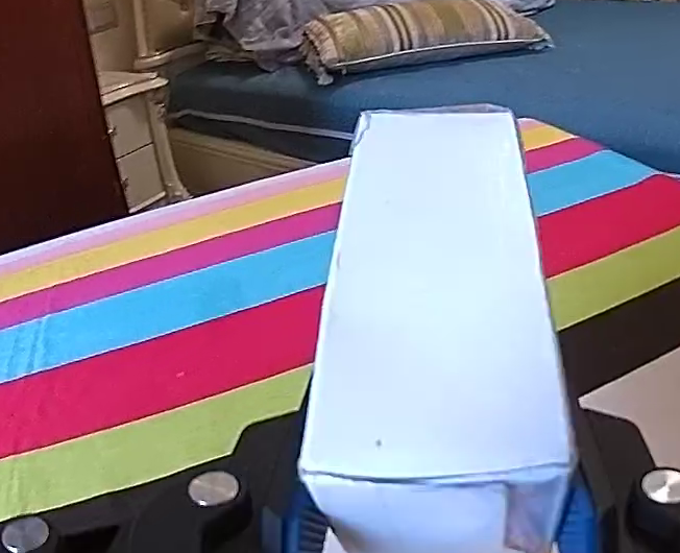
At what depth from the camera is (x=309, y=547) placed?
8.4 centimetres

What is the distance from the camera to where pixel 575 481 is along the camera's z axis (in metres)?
0.080

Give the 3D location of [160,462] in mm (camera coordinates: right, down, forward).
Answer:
(-80, 81, 266)

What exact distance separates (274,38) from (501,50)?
61.1cm

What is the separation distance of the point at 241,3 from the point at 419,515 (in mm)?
1773

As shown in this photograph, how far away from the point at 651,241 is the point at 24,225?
0.709 metres

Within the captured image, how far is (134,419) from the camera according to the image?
293mm

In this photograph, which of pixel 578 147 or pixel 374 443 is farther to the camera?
pixel 578 147

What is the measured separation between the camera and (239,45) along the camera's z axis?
1783 millimetres

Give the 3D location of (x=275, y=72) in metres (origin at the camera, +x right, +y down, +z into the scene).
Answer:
(-0.177, -0.526, 1.625)

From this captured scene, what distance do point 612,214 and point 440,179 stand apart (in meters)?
0.316

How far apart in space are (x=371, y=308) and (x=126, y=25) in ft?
6.854

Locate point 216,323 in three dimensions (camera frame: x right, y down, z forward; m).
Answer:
(-0.069, 0.027, 0.357)

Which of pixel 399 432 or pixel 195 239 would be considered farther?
pixel 195 239

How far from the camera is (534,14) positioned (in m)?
2.101

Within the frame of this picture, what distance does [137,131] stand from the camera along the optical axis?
167.8 centimetres

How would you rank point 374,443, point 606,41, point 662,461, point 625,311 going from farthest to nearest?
point 606,41 → point 625,311 → point 662,461 → point 374,443

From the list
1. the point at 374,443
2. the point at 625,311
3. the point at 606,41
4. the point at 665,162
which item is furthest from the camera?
the point at 606,41

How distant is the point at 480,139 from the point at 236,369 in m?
0.221

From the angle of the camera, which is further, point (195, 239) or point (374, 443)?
point (195, 239)

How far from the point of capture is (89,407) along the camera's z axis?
0.305 meters

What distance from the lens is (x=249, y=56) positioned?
5.825 feet

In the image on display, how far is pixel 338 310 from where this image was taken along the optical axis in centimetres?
9.8
